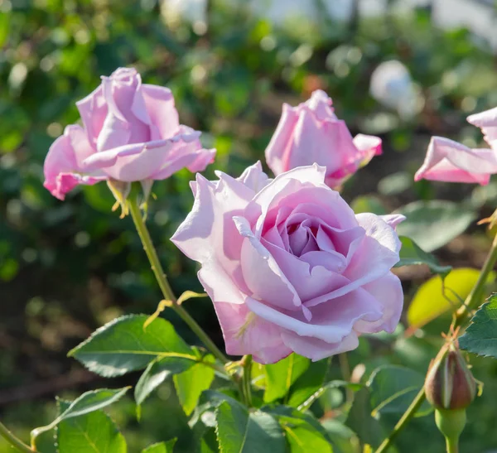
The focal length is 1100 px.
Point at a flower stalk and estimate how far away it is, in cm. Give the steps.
Pixel: (164, 280)
Edges: (127, 199), (222, 363)
Size in pixels = √((222 − 127)² + (363 − 199)²) = 190 px
Real size ≈ 9.3 cm
Distance from the camera = focal length × real size ÷ size in pixels = 1100 × 9.3 ÷ 190 = 53.8 cm
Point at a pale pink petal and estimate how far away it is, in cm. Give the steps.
Pixel: (323, 316)
Edges: (250, 310), (381, 313)
Size in pixels = √((381 − 250)² + (313 − 310)²) = 131 px
Real size ≈ 5.1 cm
Distance from the camera = focal length × real size ÷ size in pixels = 1100 × 5.1 ÷ 131 = 42.8 cm
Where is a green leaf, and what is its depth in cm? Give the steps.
Pixel: (129, 346)
Edges: (68, 354), (180, 338)
Size in pixels = √((180 − 68)² + (354 − 338)²) = 113 px
Real size ≈ 5.5 cm
Distance from the camera = focal length × real size ÷ size in pixels = 1100 × 5.5 ÷ 113 = 53.5 cm
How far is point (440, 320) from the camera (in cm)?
69.6
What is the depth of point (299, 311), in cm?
44.0
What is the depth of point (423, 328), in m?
0.70
